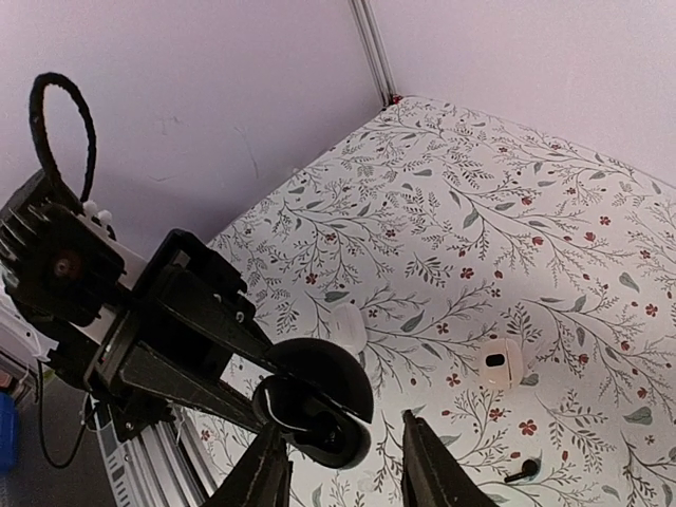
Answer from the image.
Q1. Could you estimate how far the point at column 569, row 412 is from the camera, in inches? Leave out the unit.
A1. 10.8

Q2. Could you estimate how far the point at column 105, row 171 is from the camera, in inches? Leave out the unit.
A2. 20.3

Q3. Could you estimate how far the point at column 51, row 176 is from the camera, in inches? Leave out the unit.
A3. 4.4

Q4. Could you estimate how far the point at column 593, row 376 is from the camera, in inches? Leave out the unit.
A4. 11.3

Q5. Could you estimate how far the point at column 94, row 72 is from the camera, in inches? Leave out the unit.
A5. 16.9

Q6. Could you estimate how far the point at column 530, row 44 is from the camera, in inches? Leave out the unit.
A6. 17.4

